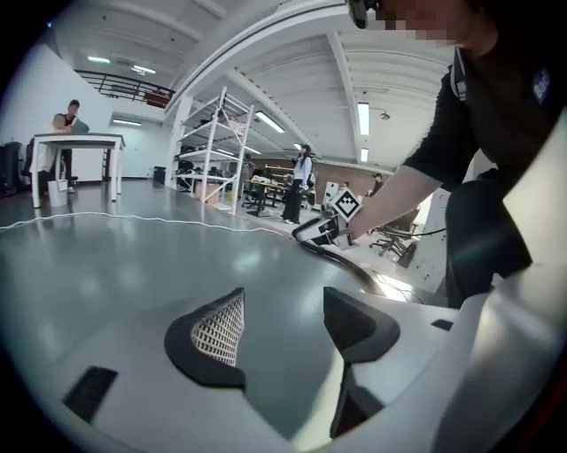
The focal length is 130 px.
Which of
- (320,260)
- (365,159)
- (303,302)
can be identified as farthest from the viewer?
(365,159)

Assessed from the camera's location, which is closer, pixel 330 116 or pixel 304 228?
pixel 304 228

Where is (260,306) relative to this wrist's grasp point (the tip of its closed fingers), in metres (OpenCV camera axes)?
(-0.080, 0.208, 0.275)

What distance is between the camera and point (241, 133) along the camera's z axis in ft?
6.292

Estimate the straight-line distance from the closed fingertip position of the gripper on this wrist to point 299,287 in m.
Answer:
0.459

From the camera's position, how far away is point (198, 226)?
34.63 inches

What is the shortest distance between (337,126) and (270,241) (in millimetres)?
4210

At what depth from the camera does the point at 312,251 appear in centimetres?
89.8

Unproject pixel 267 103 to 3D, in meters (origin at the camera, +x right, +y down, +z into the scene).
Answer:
(-0.389, -3.020, 2.641)

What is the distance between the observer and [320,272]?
25.88 inches

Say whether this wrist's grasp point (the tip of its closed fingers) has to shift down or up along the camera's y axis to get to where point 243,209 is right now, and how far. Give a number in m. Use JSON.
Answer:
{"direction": "up", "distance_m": 0.463}

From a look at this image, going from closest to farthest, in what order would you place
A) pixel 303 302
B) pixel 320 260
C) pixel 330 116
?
1. pixel 303 302
2. pixel 320 260
3. pixel 330 116

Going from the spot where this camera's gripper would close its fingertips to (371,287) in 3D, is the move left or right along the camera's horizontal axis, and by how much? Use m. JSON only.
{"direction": "right", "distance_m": 0.452}

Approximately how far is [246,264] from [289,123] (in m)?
4.442

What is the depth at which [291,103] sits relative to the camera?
2717 mm

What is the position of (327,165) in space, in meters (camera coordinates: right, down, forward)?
(2.039, -2.811, 5.776)

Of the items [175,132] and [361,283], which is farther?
[175,132]

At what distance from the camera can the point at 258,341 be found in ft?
0.888

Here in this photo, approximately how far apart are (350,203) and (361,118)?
3178 mm

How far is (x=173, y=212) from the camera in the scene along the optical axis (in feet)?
3.343

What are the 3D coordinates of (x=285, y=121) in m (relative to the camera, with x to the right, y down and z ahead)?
(0.061, -3.078, 3.391)

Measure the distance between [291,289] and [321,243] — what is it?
9.96 inches

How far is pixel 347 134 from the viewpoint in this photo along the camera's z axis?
358.9cm

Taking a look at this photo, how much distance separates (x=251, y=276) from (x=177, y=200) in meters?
1.734

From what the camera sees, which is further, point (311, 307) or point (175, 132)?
point (175, 132)

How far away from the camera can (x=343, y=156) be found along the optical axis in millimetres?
5397

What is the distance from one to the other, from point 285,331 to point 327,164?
6.625m
